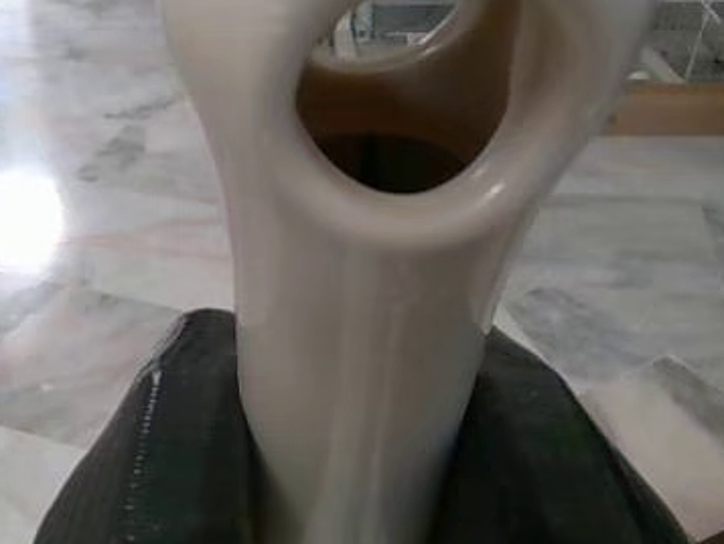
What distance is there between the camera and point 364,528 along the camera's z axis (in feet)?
0.261

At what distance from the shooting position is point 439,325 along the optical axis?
0.213 feet

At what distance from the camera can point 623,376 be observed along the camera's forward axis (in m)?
1.275

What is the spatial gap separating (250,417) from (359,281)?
21 millimetres

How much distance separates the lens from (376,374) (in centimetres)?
6.6

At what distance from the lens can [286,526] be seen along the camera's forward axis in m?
0.078

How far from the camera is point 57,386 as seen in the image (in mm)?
1171

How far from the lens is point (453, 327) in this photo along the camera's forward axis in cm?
6.6

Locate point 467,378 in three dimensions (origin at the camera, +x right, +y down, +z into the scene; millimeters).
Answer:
(9, 9, 73)

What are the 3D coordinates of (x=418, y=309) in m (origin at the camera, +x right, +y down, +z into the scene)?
(0.004, 0.003, 0.063)

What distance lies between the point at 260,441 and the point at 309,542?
13 mm

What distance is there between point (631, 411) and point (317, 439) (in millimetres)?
1225

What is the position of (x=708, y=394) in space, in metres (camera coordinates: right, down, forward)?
(0.498, 0.179, 1.256)

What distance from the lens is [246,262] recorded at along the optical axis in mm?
65

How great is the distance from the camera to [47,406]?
113.5 centimetres
